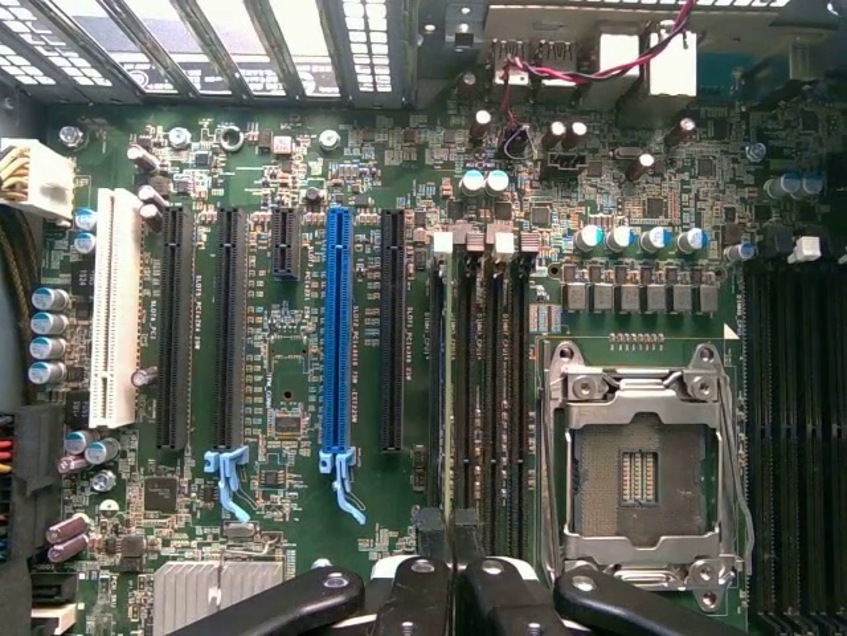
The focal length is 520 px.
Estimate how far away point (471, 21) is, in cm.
18.1
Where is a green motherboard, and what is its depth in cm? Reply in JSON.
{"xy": [298, 343], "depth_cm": 20.3}
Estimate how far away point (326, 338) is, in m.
0.196
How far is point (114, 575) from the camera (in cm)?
19.6
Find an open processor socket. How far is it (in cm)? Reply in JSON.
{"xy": [641, 465], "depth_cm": 20.2}
